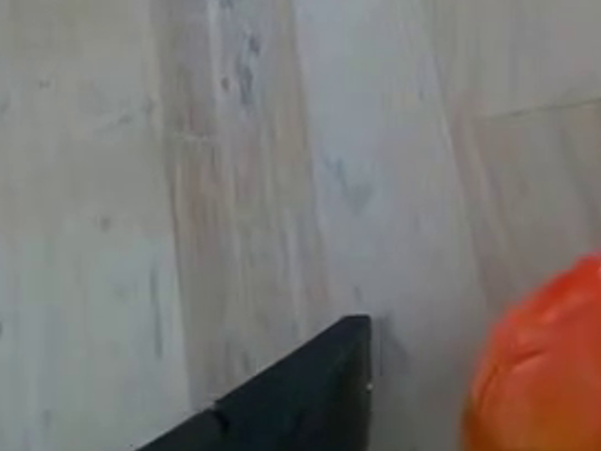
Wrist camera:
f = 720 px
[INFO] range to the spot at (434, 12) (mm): 121
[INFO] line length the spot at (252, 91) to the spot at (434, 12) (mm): 34
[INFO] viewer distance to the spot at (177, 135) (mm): 123
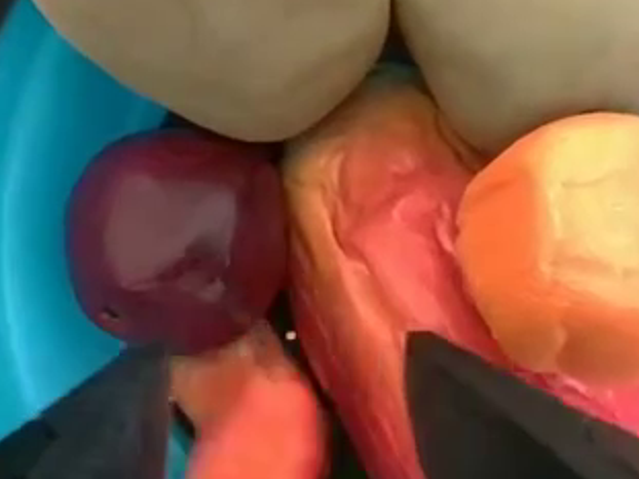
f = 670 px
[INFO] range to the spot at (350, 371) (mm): 131
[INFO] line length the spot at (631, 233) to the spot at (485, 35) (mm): 38
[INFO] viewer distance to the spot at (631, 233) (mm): 95
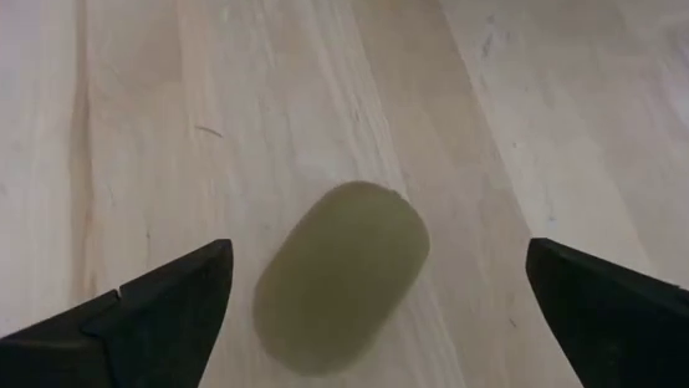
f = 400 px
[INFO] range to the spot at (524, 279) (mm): 173
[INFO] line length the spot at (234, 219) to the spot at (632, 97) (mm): 205
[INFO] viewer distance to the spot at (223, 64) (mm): 203
